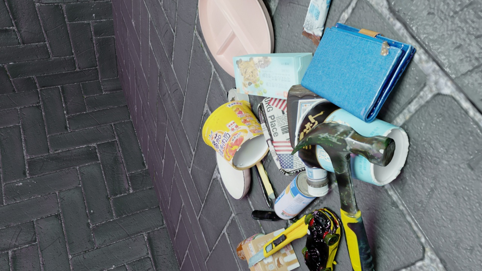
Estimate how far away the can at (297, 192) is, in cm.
68.9
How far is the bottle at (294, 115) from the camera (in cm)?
57.8
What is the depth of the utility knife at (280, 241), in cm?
73.1
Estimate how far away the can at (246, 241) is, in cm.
96.2
